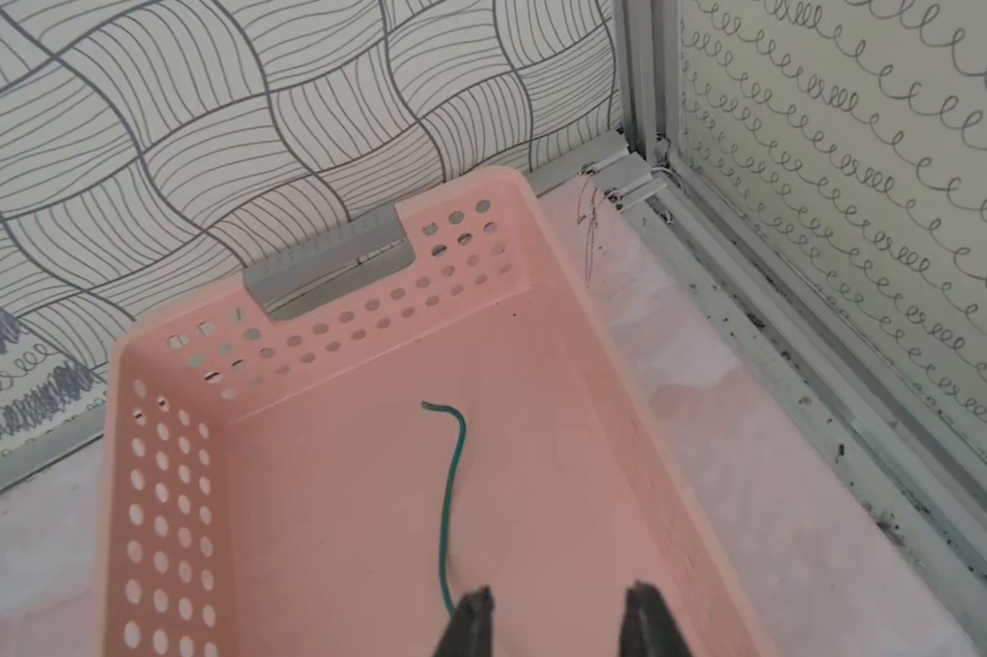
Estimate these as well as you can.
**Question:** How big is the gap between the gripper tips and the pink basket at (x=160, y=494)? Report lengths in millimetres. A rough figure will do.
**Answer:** 254 millimeters.

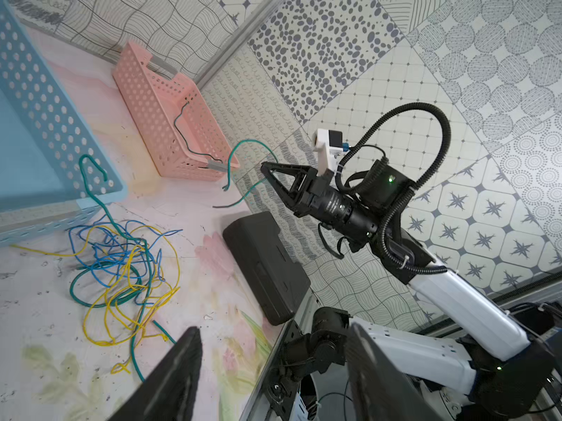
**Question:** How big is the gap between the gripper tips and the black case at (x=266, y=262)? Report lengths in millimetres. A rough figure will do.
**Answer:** 427 millimeters.

